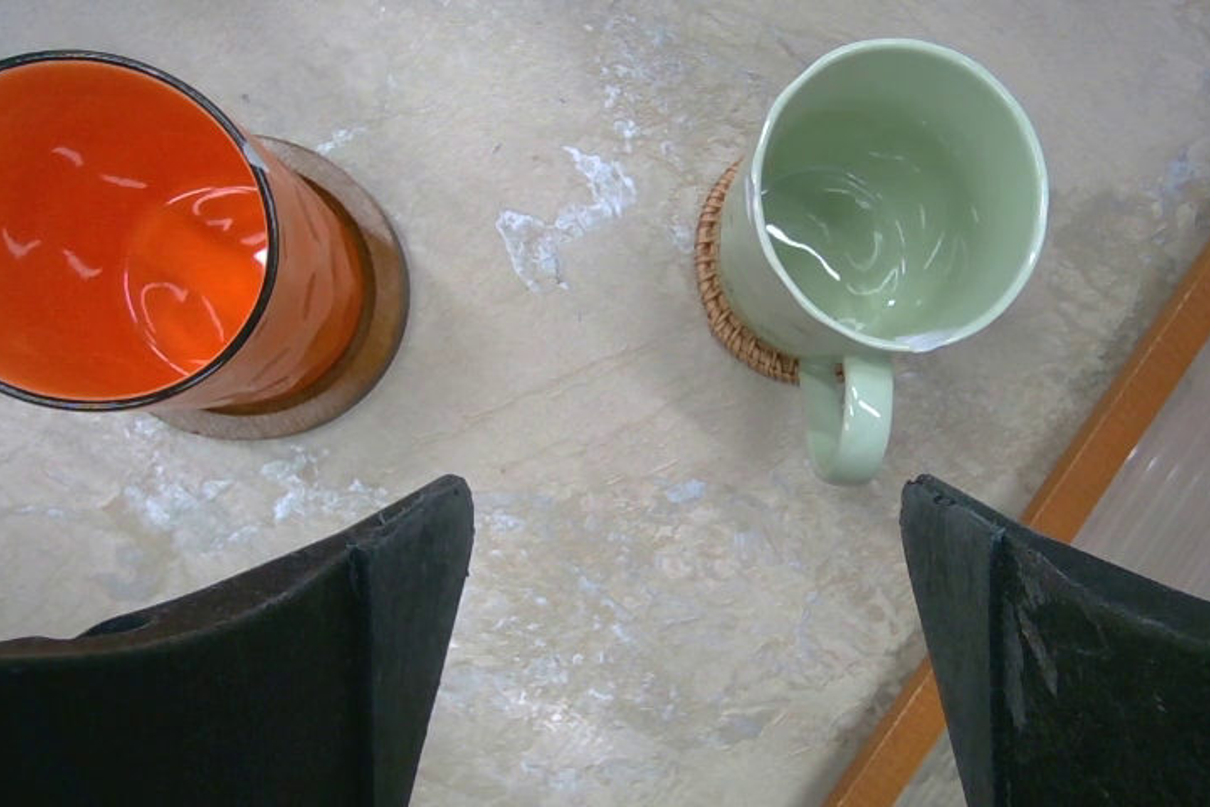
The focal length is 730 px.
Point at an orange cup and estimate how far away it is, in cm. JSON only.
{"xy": [168, 284], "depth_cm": 25.2}
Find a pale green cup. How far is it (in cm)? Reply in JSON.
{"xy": [886, 200], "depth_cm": 27.7}
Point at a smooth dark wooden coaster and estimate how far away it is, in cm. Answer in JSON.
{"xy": [286, 416], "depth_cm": 26.3}
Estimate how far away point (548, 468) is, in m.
0.283
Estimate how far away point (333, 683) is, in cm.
9.2
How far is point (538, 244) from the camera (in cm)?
28.3
